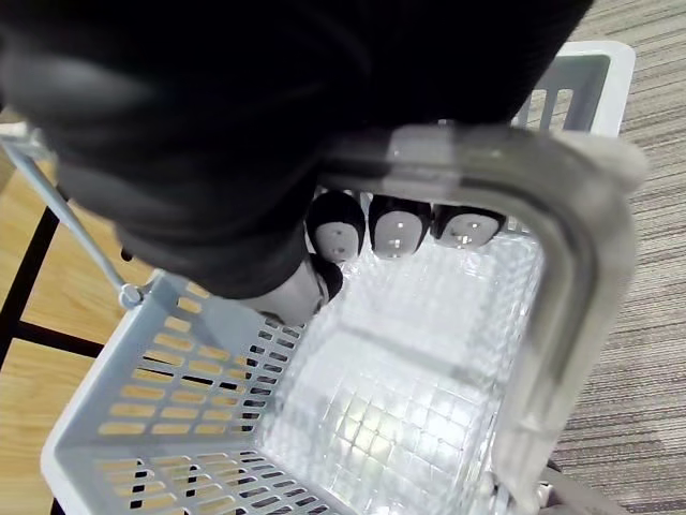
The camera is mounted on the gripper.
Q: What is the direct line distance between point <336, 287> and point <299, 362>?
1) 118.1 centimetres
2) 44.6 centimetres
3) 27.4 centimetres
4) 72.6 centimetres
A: 3)
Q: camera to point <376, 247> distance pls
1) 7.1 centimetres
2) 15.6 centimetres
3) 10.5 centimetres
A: 3)
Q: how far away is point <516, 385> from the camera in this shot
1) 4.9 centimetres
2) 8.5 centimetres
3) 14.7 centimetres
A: 2)
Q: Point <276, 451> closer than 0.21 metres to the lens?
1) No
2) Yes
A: 1)
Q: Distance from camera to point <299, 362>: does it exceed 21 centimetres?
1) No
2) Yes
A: 2)
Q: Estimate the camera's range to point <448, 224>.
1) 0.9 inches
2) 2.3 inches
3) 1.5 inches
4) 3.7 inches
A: 4)
